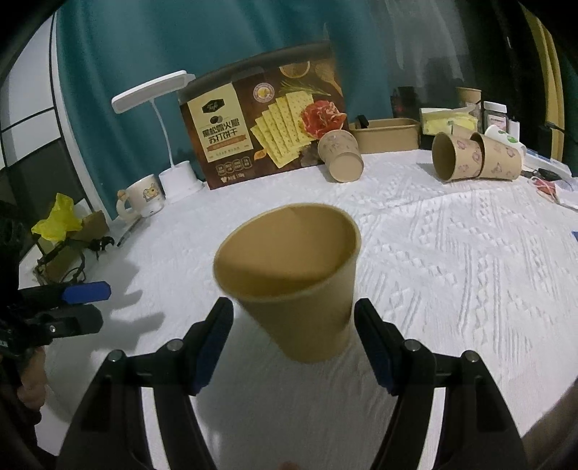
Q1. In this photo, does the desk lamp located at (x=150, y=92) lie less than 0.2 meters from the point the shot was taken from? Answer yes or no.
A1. no

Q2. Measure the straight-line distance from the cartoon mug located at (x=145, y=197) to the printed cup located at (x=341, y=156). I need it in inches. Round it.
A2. approx. 20 inches

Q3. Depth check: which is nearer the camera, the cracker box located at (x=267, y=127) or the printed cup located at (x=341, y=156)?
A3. the printed cup

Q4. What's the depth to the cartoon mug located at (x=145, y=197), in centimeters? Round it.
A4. approx. 49 centimeters

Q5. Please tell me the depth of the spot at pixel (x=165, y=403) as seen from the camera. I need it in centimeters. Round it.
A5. approx. 4 centimeters

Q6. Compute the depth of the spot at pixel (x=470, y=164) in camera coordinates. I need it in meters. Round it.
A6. approx. 0.22 meters

